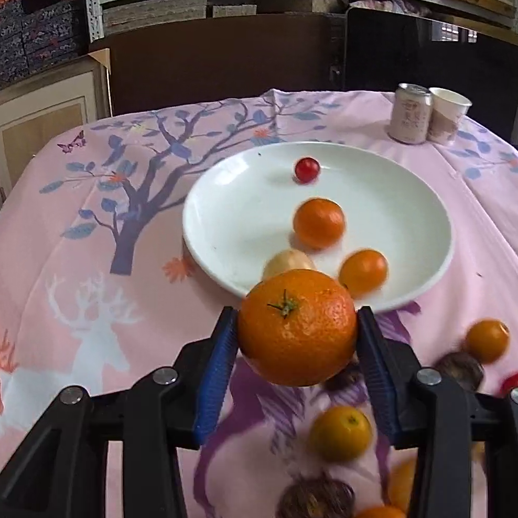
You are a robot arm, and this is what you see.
- Suppose the robot is aiming for the dark fruit seen at (462, 367) but is positioned above the small red cherry tomato seen at (307, 168) by mistake. To fix this, should it move right or left?
A) right B) left
- A
- Would the centre of the photo get closer to the dark fruit seen at (462, 367) if the dark fruit seen at (462, 367) were nudged slightly leftward?
A) no B) yes
- B
- To get the large round orange tangerine seen at (295, 326) sharp after focusing on the small red cherry tomato seen at (307, 168), would the focus have to move farther out?
A) no B) yes
- A
